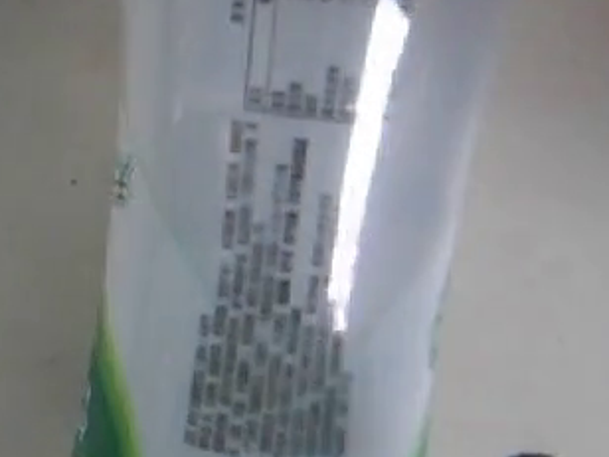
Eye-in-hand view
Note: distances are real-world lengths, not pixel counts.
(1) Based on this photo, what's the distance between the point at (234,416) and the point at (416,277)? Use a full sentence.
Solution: The direct distance between the point at (234,416) and the point at (416,277) works out to 0.03 m.
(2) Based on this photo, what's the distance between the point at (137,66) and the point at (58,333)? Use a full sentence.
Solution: The direct distance between the point at (137,66) and the point at (58,333) works out to 0.08 m.
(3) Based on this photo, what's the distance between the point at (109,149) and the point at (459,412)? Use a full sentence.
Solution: The direct distance between the point at (109,149) and the point at (459,412) works out to 0.09 m.
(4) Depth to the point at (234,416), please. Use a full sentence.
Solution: Along the camera's viewing axis, the point at (234,416) is 0.14 m out.
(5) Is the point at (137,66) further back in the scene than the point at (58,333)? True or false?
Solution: false
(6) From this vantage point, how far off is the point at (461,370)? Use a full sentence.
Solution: From the viewpoint of this photo, the point at (461,370) is 0.20 m away.
